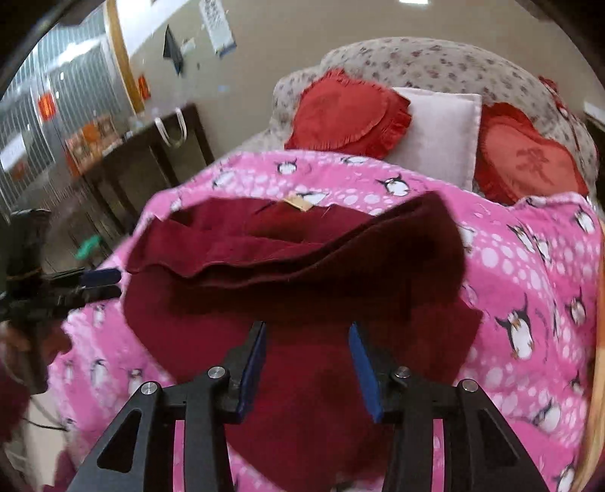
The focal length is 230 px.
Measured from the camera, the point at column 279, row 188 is 34.1cm away.
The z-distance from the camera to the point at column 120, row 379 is 22.4cm.
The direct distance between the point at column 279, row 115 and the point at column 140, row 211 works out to 196.6cm.
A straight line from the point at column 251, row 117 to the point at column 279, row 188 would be 129.2cm long.
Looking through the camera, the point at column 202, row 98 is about 125.0cm away.
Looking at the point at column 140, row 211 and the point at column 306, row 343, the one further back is the point at column 140, row 211.
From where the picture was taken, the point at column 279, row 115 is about 82.1cm away.
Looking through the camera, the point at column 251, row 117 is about 125.6cm away.
